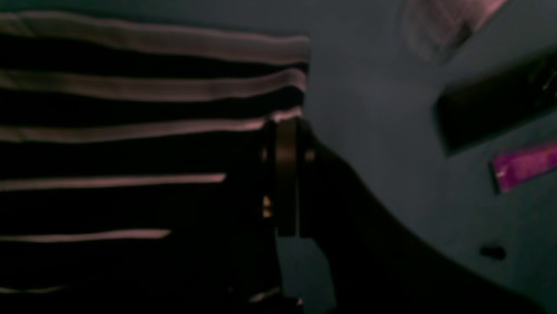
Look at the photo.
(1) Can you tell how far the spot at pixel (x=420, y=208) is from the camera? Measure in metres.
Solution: 0.182m.
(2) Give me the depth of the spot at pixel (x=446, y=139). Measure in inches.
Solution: 7.2in.
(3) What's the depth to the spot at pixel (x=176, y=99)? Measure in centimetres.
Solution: 15.0cm.
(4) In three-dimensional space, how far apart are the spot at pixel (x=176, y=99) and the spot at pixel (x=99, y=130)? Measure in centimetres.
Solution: 4.1cm.
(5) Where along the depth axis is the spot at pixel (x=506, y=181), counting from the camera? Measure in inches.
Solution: 7.4in.
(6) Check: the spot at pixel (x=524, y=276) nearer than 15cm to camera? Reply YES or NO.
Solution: NO.
